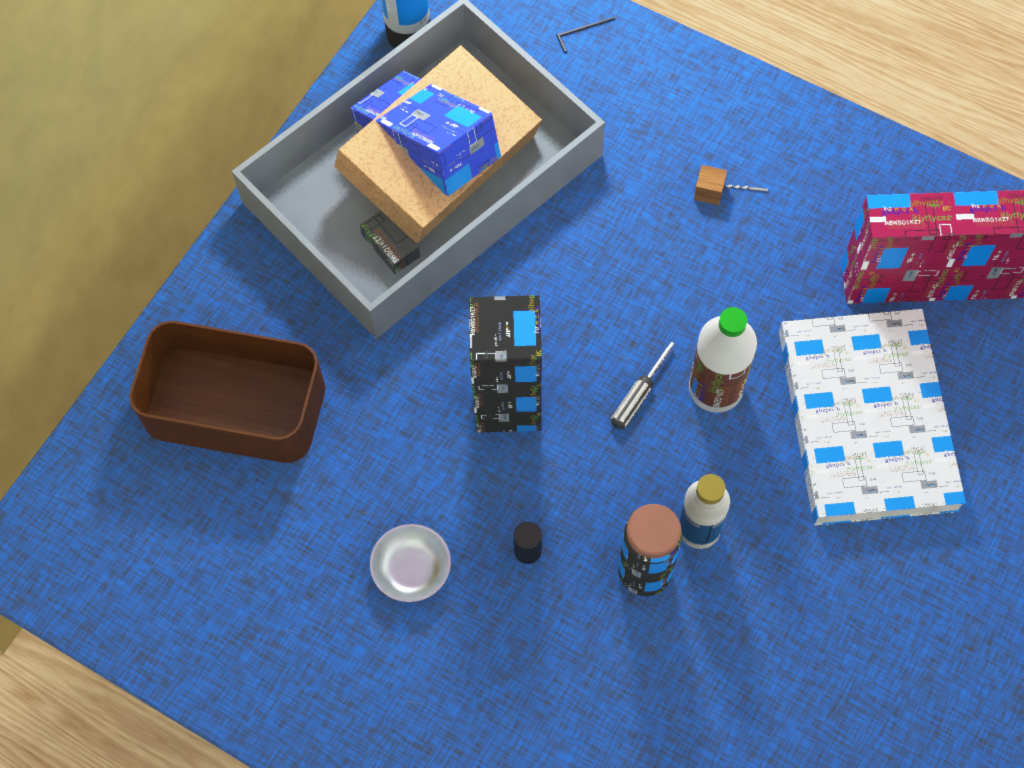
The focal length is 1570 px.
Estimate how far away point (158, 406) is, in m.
1.862
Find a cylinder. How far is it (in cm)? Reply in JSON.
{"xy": [527, 542], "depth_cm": 172.9}
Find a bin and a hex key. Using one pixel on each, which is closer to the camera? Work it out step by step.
Bin: pixel (228, 391), depth: about 186.9 cm
Hex key: pixel (579, 29), depth: about 207.2 cm
Comparison: 186.9 < 207.2
Answer: bin
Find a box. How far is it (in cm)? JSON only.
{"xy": [433, 130], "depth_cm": 187.7}
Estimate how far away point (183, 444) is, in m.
1.844
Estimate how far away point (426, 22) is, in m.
2.032
